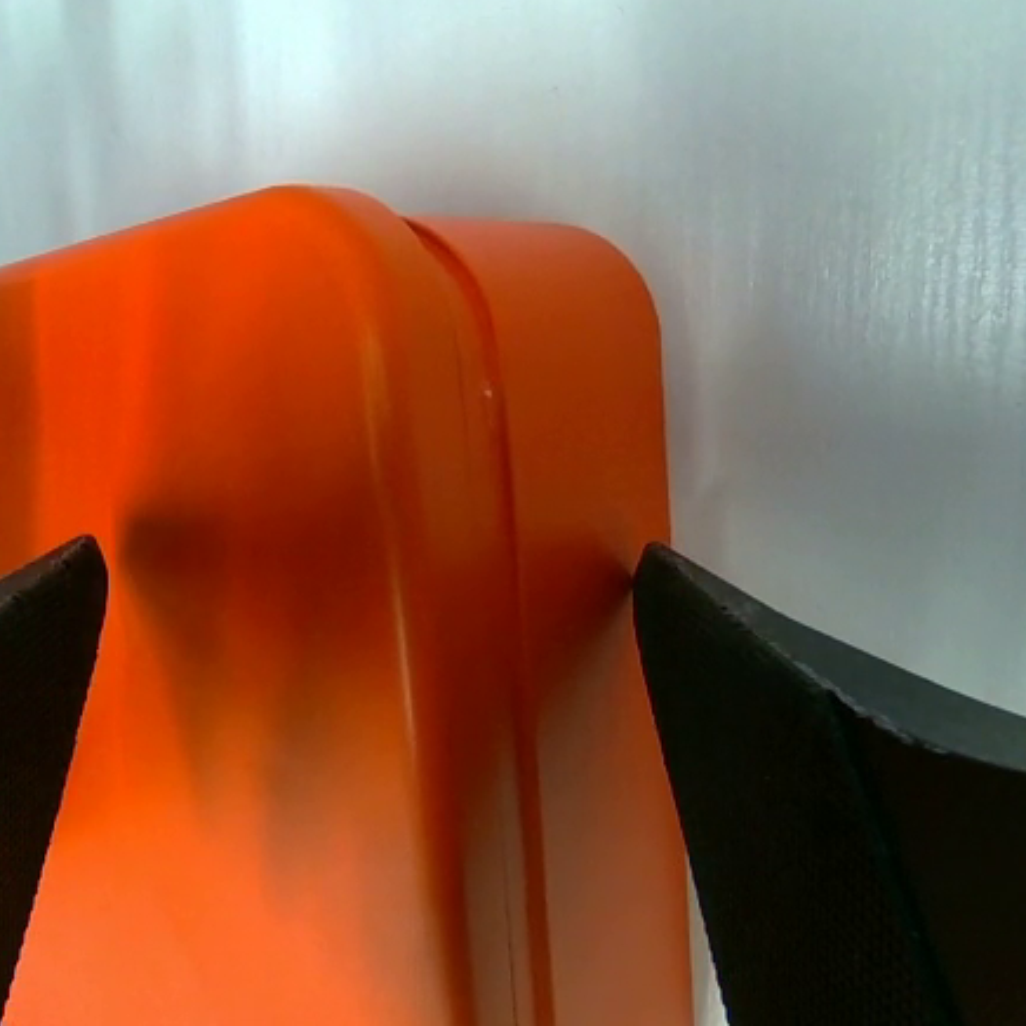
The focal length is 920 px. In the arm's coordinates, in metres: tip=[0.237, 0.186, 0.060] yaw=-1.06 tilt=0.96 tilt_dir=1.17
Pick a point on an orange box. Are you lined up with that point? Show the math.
Orange box: pixel (264, 488)
Going straight down, the gripper lands at: (365, 571)
Error right in the image ≈ 0.004 m
Error up in the image ≈ 0.018 m
Image right, in the arm's axes = (cos(yaw), sin(yaw)) = (cos(-1.06), sin(-1.06)) = (0.489, -0.872)
Image up, in the arm's axes = (-sin(yaw), cos(yaw)) = (0.872, 0.489)
Move = error right · image right + error up · image up = 0.004 · (0.489, -0.872) + 0.018 · (0.872, 0.489) = (0.018, 0.005) m
Goal = tip + move = (0.237, 0.186) + (0.018, 0.005) = (0.255, 0.191) m
Length of the move = √(0.018² + 0.005²) = 0.019 m
Lined up (within 0.02 m)? 0.019 < 0.02, so yes
